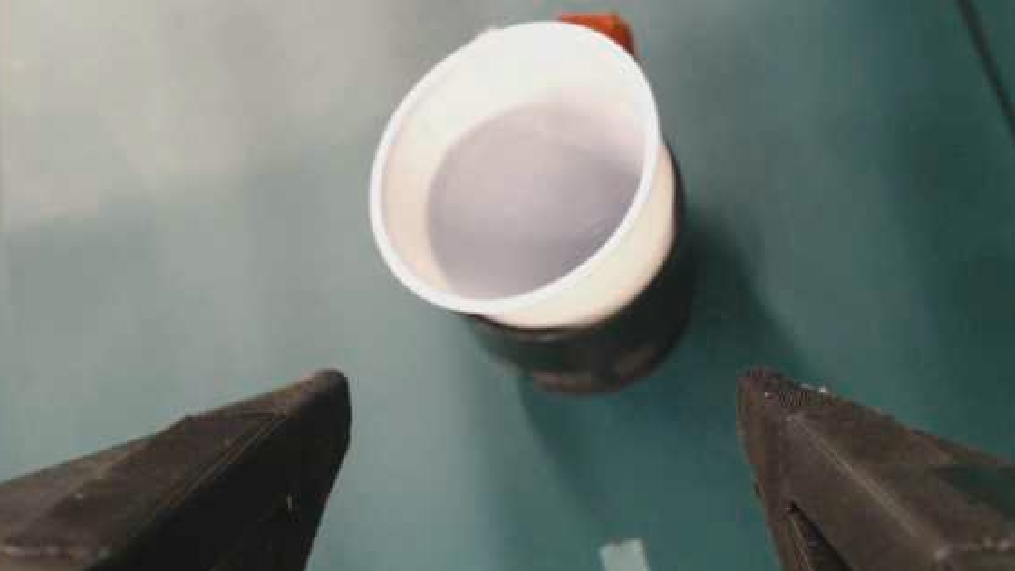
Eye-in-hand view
Q: Let's figure out how wide the cup is.
A: Around 98 mm.
